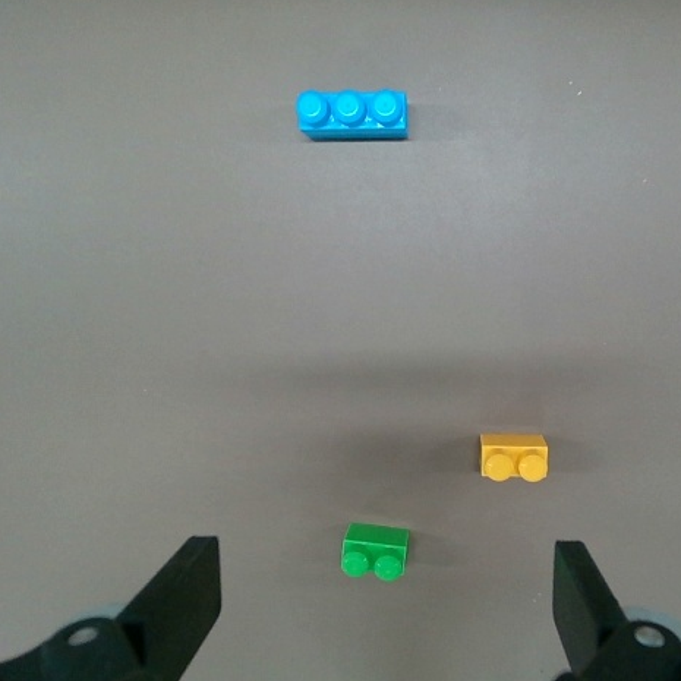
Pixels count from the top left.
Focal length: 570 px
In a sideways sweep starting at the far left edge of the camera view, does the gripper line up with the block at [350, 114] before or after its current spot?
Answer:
Before
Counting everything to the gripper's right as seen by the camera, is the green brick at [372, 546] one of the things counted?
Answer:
No
